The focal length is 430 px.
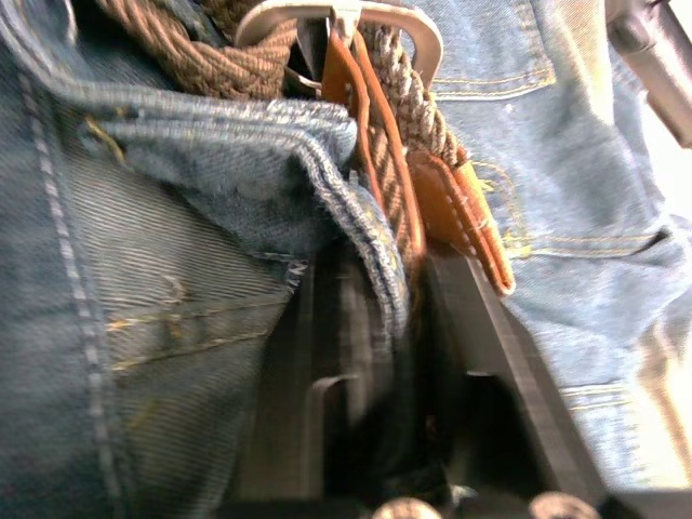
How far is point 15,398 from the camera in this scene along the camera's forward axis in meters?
0.076

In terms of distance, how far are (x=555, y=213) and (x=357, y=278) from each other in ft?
0.601

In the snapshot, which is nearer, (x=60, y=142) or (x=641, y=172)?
(x=60, y=142)

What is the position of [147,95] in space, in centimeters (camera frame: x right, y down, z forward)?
(-3.0, -2.4, 6.5)

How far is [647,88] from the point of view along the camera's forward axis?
398mm

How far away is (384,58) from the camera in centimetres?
9.2

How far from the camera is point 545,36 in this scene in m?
0.234

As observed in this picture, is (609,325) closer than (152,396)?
No

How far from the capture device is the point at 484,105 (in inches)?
8.25

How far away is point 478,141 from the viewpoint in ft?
0.654

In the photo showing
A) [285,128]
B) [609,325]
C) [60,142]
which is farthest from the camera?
[609,325]

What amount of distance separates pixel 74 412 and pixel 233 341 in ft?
0.110

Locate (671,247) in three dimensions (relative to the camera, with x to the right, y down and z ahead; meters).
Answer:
(0.188, -0.003, 0.242)

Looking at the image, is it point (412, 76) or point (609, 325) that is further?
point (609, 325)

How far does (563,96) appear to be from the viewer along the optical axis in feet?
0.760

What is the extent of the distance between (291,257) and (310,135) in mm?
35

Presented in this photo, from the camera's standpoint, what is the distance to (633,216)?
0.232m

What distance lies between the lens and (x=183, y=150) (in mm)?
69

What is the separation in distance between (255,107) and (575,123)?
0.724ft

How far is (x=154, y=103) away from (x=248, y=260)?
0.049 meters

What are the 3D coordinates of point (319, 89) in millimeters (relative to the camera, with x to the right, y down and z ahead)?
(-6, -36, 93)

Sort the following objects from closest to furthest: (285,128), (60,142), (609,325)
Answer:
(285,128) < (60,142) < (609,325)

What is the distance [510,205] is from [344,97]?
133mm
